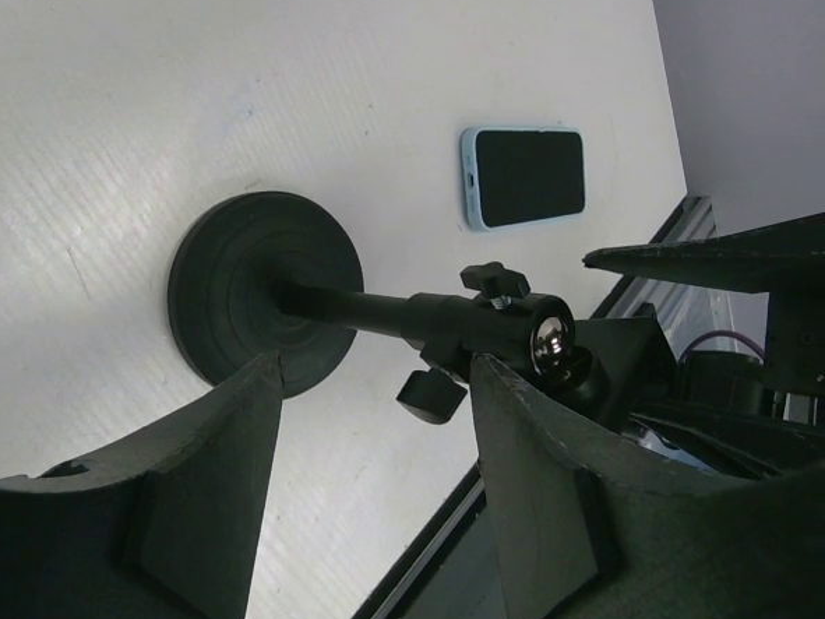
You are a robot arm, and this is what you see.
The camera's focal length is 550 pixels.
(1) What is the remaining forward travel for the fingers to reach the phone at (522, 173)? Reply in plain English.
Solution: Measured along the approach axis, the fingertips are short of the phone at (522, 173) by 26 centimetres.
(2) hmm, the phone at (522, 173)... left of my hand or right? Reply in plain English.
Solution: Relative to the end effector, the phone at (522, 173) falls on the right.
